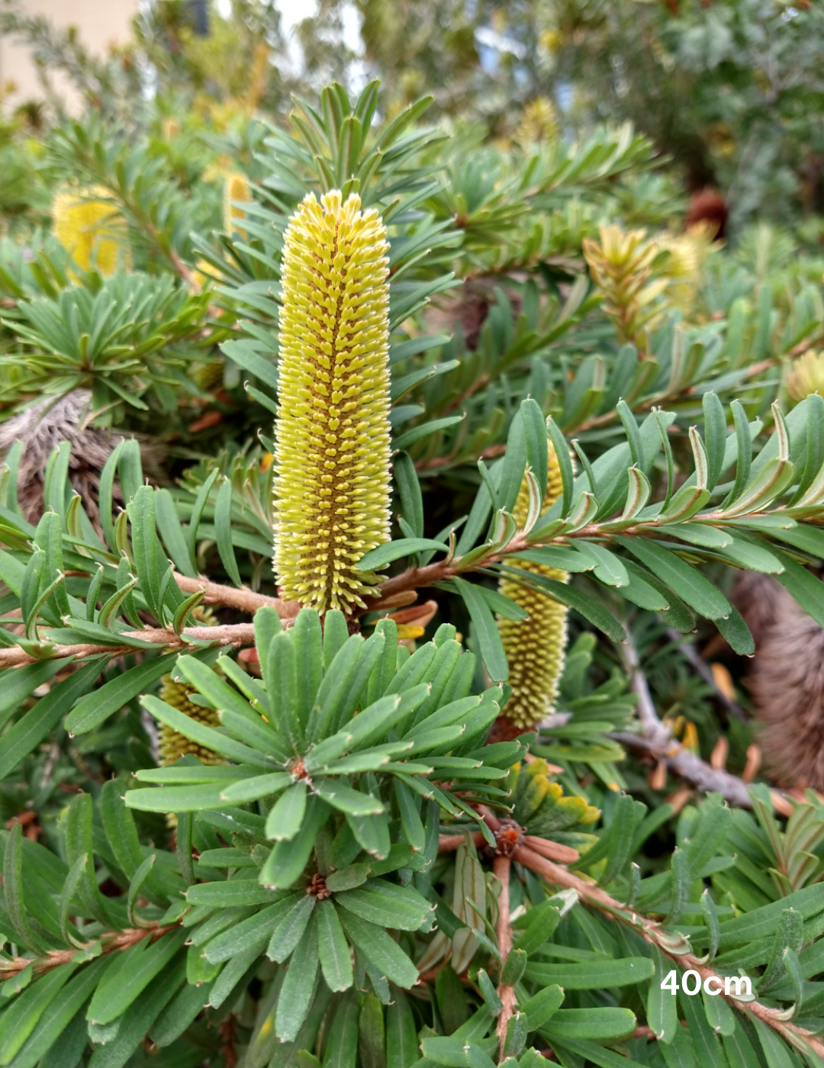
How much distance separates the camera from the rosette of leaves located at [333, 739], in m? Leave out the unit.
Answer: 0.207
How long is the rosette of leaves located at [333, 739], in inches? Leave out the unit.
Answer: 3.7
